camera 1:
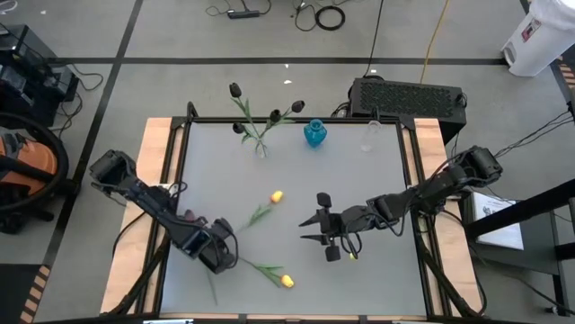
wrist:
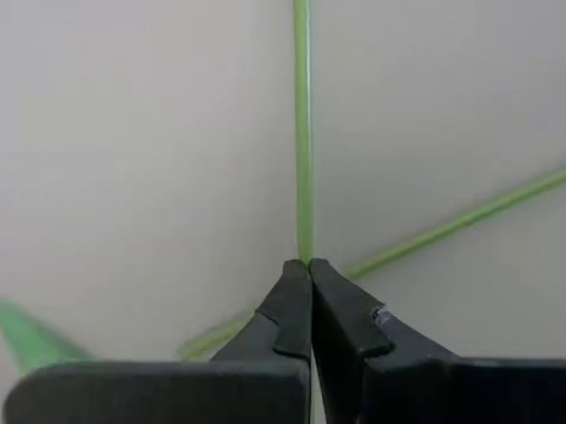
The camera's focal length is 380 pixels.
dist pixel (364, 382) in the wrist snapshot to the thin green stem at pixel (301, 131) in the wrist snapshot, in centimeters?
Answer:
roughly 8.6 centimetres
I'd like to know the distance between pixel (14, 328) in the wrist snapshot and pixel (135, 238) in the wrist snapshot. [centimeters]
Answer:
roughly 5.3 centimetres
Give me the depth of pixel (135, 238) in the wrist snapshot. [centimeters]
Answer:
roughly 12.7 centimetres
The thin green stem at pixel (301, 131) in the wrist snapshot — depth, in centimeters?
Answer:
roughly 12.5 centimetres
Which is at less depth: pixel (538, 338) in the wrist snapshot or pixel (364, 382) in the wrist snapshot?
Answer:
pixel (364, 382) in the wrist snapshot
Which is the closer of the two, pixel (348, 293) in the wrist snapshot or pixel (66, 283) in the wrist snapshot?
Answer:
pixel (348, 293) in the wrist snapshot
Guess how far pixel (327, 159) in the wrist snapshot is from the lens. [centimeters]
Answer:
roughly 12.7 centimetres
